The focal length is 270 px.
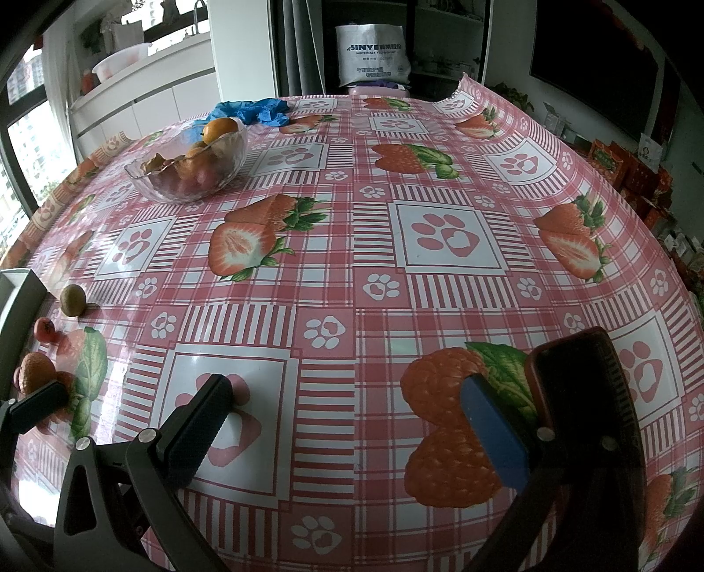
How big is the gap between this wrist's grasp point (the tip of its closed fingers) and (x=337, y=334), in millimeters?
21

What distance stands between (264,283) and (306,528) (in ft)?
0.417

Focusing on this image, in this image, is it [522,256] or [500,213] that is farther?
[500,213]

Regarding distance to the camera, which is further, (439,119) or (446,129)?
(439,119)

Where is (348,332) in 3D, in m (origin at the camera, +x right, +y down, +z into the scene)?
(0.002, 0.016, 0.132)

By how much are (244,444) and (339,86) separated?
135.6cm

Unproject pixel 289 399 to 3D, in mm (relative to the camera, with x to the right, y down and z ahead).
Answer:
(-24, 43, 113)

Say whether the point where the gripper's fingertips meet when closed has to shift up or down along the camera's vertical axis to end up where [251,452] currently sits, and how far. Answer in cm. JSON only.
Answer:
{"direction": "down", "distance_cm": 2.8}

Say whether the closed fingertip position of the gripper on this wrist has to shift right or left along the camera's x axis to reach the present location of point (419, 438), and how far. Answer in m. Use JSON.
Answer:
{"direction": "right", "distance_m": 0.030}

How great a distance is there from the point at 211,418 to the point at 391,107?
49.3cm

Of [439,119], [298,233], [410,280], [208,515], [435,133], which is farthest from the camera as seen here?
[439,119]

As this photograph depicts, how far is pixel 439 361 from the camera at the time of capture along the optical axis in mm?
122

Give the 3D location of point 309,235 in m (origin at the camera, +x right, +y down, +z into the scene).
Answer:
(-0.024, -0.043, 0.174)

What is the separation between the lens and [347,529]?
79mm

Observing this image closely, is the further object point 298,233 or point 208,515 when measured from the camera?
point 298,233

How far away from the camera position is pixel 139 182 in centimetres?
16.8

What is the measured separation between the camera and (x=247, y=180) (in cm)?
22.8

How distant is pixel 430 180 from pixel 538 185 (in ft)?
0.402

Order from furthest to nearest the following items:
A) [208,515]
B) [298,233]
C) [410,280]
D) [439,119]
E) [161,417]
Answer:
[439,119] → [298,233] → [410,280] → [161,417] → [208,515]

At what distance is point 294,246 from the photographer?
0.554 feet

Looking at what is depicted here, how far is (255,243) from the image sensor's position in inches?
6.68

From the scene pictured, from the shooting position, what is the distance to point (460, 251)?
16.5cm

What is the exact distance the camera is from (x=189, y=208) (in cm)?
20.6

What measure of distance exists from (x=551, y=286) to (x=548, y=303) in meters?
0.018

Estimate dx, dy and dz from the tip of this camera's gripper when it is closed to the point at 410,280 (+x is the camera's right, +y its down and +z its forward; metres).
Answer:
(0.036, -0.048, 0.022)

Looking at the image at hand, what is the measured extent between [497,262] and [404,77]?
4.144 ft

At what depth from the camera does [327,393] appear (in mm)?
114
